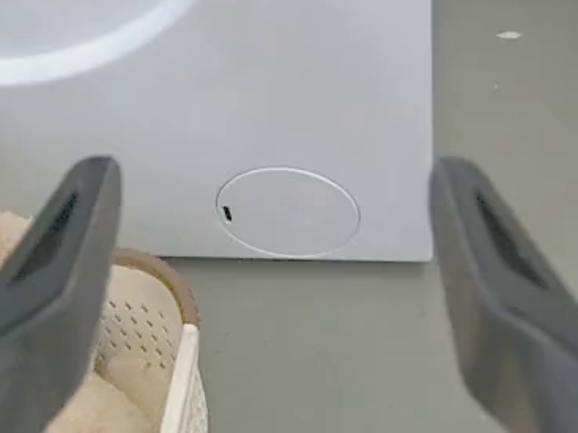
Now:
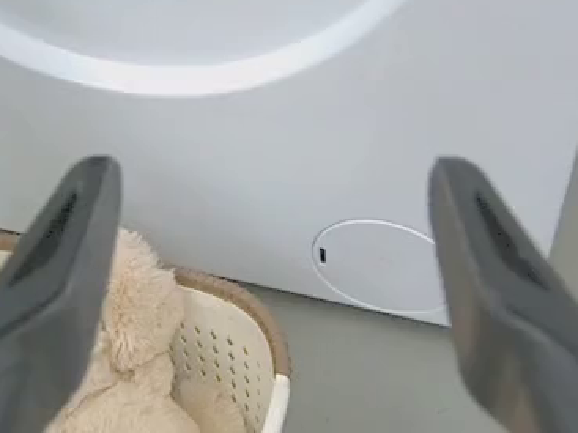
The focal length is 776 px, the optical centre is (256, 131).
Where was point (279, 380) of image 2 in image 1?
[187, 329]
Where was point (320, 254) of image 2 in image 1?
[225, 212]
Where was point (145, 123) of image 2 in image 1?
[23, 112]
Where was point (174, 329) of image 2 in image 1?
hidden
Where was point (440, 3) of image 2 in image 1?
out of view
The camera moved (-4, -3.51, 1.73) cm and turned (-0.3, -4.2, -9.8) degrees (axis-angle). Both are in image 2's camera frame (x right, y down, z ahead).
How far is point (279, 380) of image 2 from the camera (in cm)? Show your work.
In image 1: (187, 329)
Lens distortion: small
With the camera's turn undone = (187, 329) rotated by (0.3, 4.2, 9.8) degrees = (212, 314)
Shift in x = 212 - 279 = -67 px
Pixels from centre = 212 - 256 = -44 px
Depth = (focal length * move right - pixels from centre * move ahead) / shift = (776 * (-4) - (-44) * 1.73) / (-67) = (-3104 - (-76.12)) / (-67) = -3027.88 / (-67) = 45.2 cm
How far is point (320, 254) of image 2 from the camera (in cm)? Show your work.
In image 1: (225, 212)
Lens distortion: small
With the camera's turn undone = (225, 212) rotated by (0.3, 4.2, 9.8) degrees = (269, 206)
Shift in x = 269 - 320 = -51 px
Pixels from centre = 269 - 256 = 13 px
Depth = (focal length * move right - pixels from centre * move ahead) / shift = (776 * (-4) - 13 * 1.73) / (-51) = (-3104 - 22.49) / (-51) = -3126.49 / (-51) = 61.3 cm
